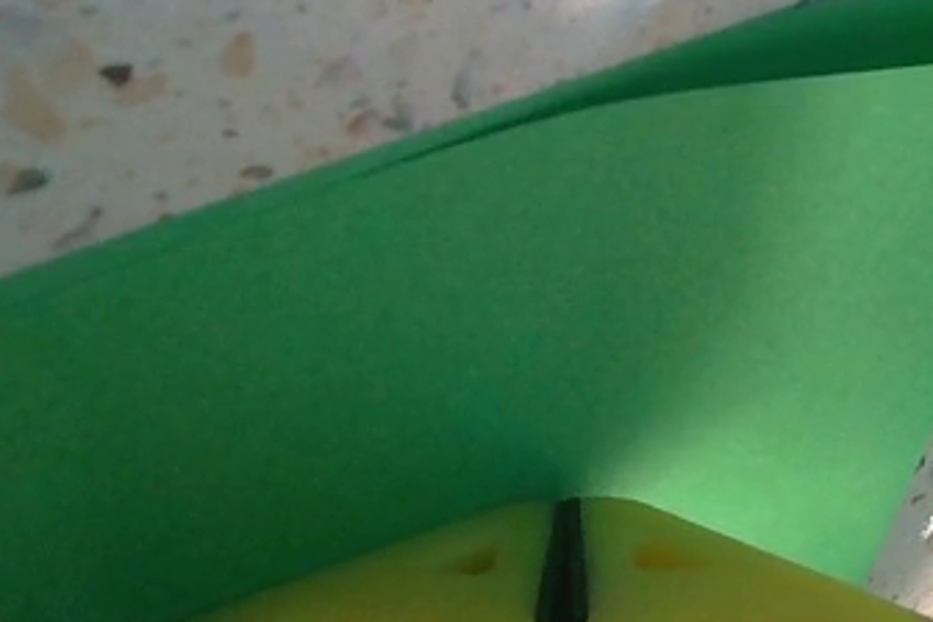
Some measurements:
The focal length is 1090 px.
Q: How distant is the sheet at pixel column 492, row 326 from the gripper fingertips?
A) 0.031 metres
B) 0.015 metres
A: A
